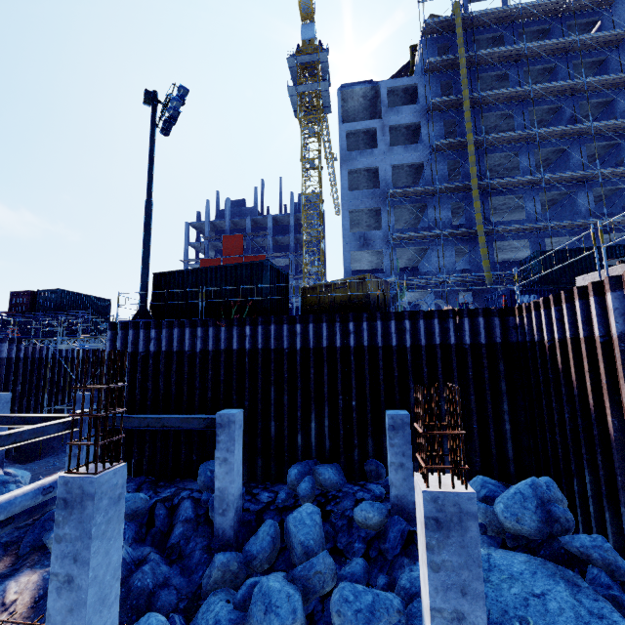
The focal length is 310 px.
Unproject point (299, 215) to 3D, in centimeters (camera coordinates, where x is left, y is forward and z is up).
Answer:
(236, 5603, 1742)

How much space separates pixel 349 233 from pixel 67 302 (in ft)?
90.7

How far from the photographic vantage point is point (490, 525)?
730 cm

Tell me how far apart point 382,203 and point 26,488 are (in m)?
28.7

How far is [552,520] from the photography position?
263 inches

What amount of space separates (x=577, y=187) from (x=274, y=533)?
109 ft

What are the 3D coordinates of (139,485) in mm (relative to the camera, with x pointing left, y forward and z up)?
(6357, 11461, -6357)

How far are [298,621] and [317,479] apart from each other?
4183mm

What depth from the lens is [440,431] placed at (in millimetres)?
4262

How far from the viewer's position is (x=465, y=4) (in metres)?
29.8

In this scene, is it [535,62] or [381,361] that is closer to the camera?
[381,361]

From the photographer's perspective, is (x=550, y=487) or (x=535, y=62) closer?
(x=550, y=487)

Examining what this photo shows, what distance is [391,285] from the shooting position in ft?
88.3

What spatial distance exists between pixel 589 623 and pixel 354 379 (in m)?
7.43

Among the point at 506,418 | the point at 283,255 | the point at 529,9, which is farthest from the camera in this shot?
the point at 283,255

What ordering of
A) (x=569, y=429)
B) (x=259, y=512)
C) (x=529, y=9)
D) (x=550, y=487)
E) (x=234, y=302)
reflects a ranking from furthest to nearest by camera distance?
(x=529, y=9) > (x=234, y=302) > (x=259, y=512) > (x=569, y=429) > (x=550, y=487)

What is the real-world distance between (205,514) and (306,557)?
12.7ft

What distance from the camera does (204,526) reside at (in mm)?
9422

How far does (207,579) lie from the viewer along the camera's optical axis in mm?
7734

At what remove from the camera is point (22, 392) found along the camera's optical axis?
21.0 meters

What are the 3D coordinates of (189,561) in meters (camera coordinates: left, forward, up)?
(3.36, 8.55, -6.80)

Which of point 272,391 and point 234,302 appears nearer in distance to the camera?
point 272,391

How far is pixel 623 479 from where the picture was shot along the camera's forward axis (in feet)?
21.6
